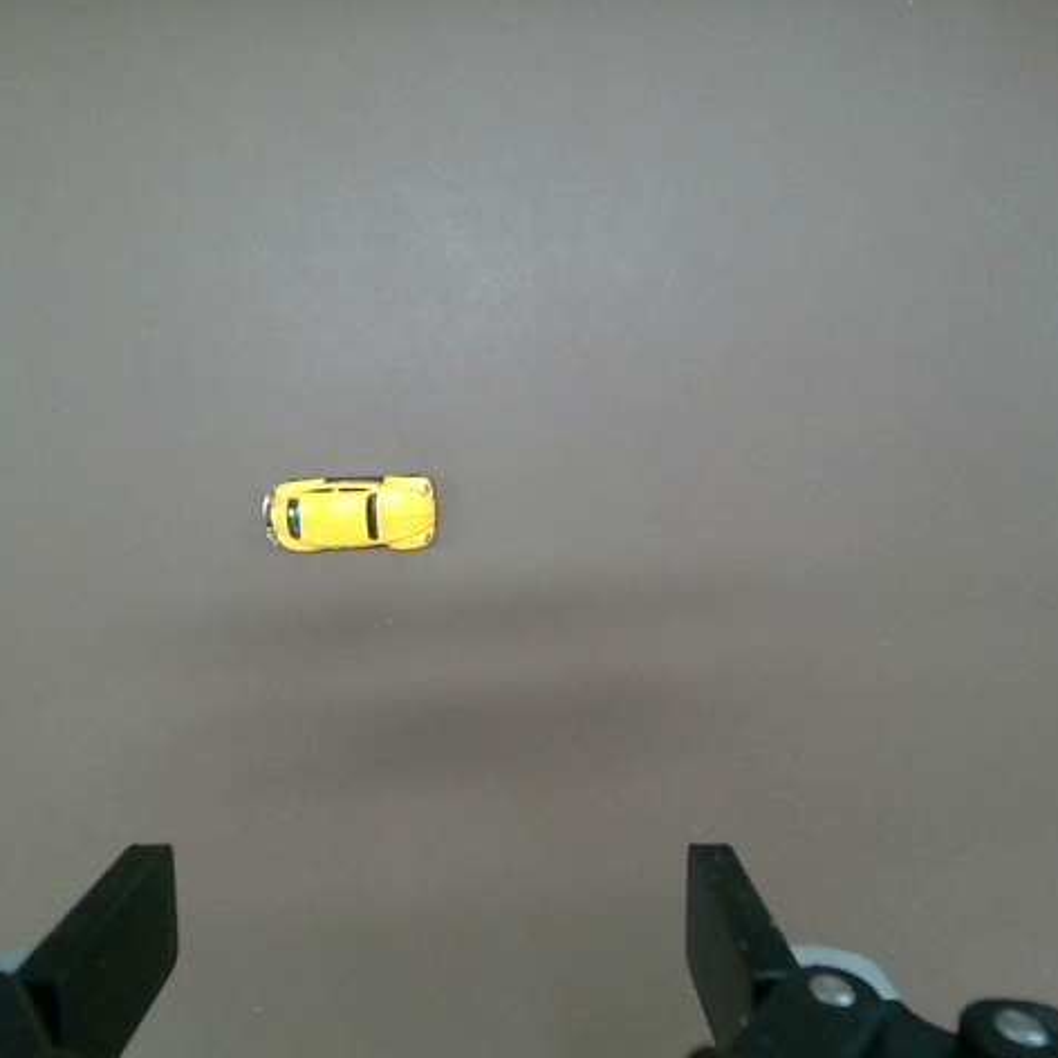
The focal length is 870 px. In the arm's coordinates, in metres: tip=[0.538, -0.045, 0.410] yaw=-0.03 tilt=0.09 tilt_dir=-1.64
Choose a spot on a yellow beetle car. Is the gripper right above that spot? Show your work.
Yellow beetle car: at (344, 509)
Spot straight below the gripper: (475, 514)
Offset right in the image ≈ -0.080 m
Offset up in the image ≈ 0.010 m
Image right, in the arm's axes = (cos(yaw), sin(yaw)) = (cos(-0.03), sin(-0.03)) = (1.000, -0.030)
Image up, in the arm's axes = (-sin(yaw), cos(yaw)) = (0.030, 1.000)
Move = offset right · image right + offset up · image up = -0.080 · (1.000, -0.030) + 0.010 · (0.030, 1.000) = (-0.080, 0.012) m
Target = tip + move = (0.538, -0.045) + (-0.080, 0.012) = (0.458, -0.033) m
Length of the move = √((-0.080)² + 0.012²) = 0.081 m
Lined up (within 0.02 m)? 0.081 ≥ 0.02, so no
